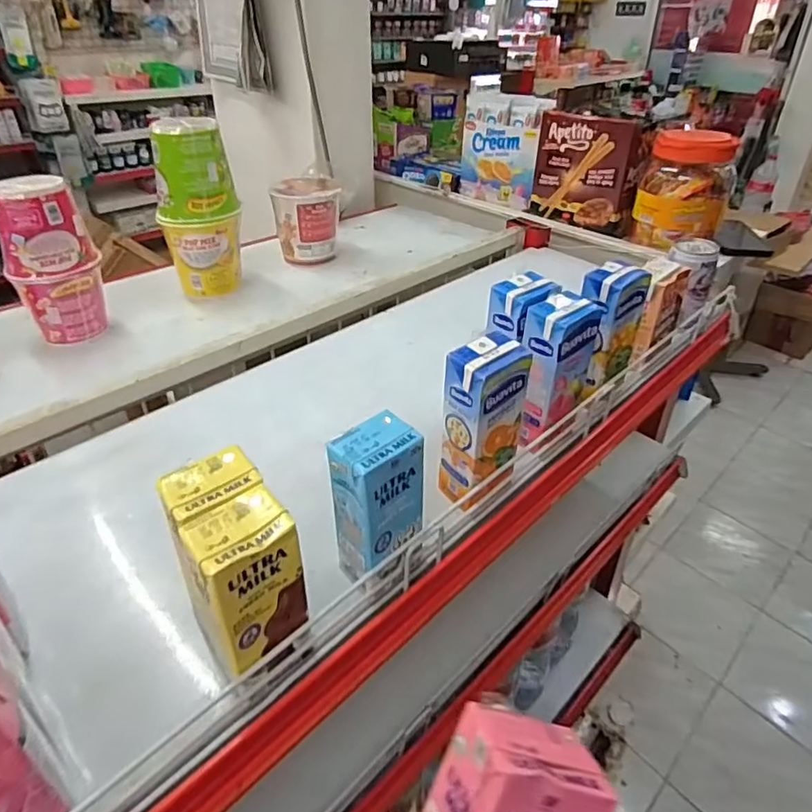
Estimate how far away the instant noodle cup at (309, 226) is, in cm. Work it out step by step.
Opposite edges: (306, 176), (306, 266)
Real size ~ 13.7 cm
Size in pixels = 266 - 176 = 90 px
Focal length ~ 550 px
Distance from the camera = focal length * real size / size in pixels = 550 * 13.7 / 90 = 83.7 cm
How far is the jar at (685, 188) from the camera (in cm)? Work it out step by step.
Opposite edges: (691, 128), (665, 249)
Real size ~ 19.2 cm
Size in pixels = sqrt((691 - 665)**2 + (249 - 128)**2) = 124 px
Distance from the camera = focal length * real size / size in pixels = 550 * 19.2 / 124 = 85.2 cm
